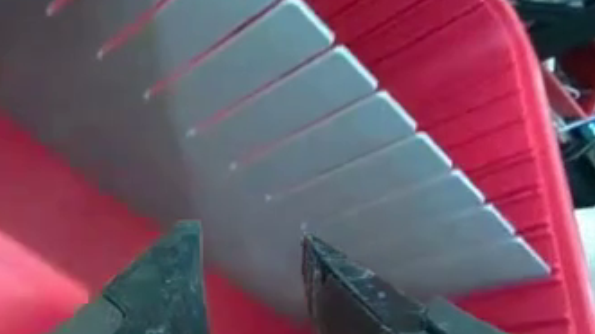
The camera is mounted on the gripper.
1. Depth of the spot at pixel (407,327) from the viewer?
~0.071 meters
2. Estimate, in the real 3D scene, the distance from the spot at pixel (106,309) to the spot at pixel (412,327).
~0.036 meters
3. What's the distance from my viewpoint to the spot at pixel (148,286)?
~0.075 meters
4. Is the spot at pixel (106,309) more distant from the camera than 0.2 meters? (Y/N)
N
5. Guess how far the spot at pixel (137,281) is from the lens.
~0.077 meters
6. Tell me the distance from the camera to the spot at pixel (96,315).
~0.067 meters
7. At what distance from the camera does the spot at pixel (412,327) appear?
~0.071 meters
